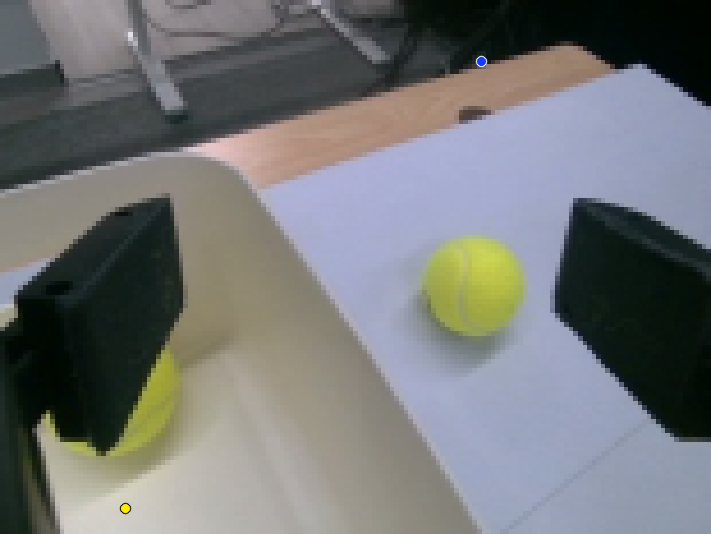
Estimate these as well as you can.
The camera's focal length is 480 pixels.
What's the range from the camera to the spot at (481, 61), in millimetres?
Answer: approx. 1647 mm
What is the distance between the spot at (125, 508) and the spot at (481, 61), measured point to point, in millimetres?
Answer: approx. 1714 mm
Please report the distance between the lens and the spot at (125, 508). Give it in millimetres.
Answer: approx. 248 mm
